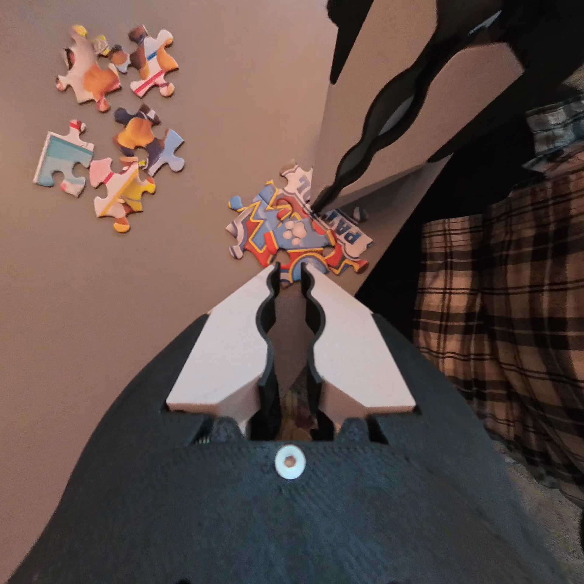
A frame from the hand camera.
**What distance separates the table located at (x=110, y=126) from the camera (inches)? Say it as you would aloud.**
Seven inches

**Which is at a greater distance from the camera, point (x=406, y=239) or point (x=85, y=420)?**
Point (x=406, y=239)

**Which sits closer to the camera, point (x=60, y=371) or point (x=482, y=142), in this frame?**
Point (x=60, y=371)

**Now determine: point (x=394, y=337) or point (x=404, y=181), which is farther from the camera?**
Point (x=404, y=181)

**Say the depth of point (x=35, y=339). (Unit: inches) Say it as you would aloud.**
Seven inches

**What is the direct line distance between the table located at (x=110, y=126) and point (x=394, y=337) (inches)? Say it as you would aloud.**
Nine inches

